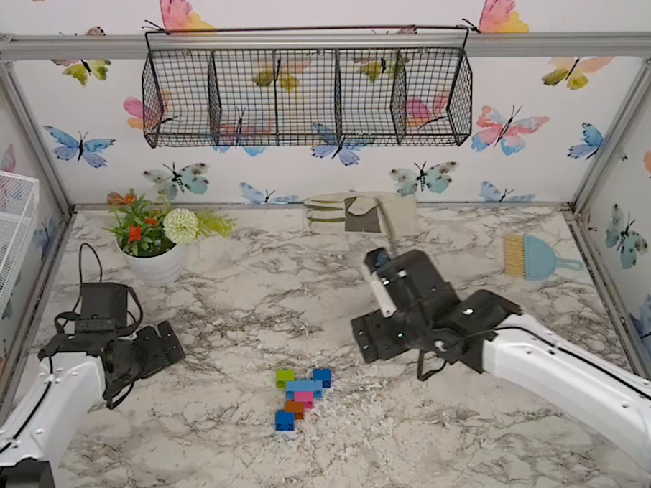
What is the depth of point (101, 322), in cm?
69.2
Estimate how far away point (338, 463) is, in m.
0.874
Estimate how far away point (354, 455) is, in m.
0.879
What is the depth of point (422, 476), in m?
0.859
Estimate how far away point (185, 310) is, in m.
1.062
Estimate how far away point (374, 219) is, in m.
1.208
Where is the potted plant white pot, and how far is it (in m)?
(152, 236), 0.993 m
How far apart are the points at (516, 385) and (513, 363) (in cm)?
3.1
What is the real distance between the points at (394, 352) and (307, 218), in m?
0.523
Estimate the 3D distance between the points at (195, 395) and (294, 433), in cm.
18.7
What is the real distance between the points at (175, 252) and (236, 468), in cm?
39.5
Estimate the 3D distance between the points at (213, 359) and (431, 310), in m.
0.497
